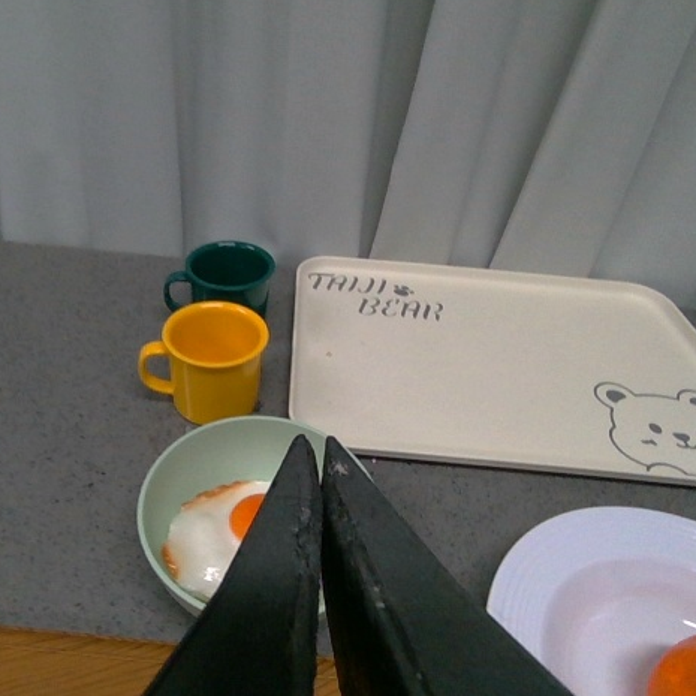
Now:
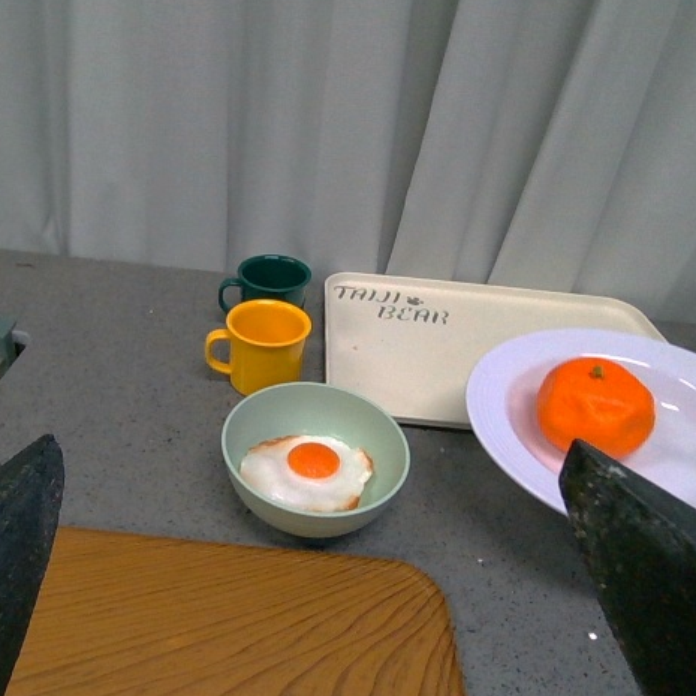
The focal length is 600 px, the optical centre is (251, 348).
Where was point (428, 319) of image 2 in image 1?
[419, 314]
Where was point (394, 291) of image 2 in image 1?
[379, 278]
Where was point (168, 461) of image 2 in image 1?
[85, 516]
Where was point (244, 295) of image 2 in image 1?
[194, 293]
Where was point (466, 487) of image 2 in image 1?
[459, 544]
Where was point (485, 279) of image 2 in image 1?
[488, 261]
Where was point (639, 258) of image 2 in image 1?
[671, 237]
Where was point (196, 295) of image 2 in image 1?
[144, 288]
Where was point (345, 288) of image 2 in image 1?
[321, 275]
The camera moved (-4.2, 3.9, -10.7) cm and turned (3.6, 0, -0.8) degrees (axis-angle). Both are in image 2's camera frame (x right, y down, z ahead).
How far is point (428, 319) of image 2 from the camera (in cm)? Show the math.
Same point in image 1: (419, 314)
Lens distortion: small
Without the rotation = (419, 314) rotated by (-3.6, 0, 0.8) degrees = (419, 354)
Disparity in y = 354 − 319 = 35 px
Pixels from centre = 354 − 348 = 6 px
Depth = (focal length × move down − pixels from centre × move ahead) / disparity = (600 × 3.9 − 6 × (-10.7)) / 35 = (2340 − (-64.2)) / 35 = 2404.2 / 35 = 68.7 cm
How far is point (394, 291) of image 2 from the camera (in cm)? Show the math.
Same point in image 1: (379, 278)
Lens distortion: small
Without the rotation = (379, 278) rotated by (-3.6, 0, 0.8) degrees = (379, 318)
Disparity in y = 318 − 291 = 27 px
Pixels from centre = 318 − 348 = -30 px
Depth = (focal length × move down − pixels from centre × move ahead) / disparity = (600 × 3.9 − (-30) × (-10.7)) / 27 = (2340 − 321) / 27 = 2019 / 27 = 74.8 cm
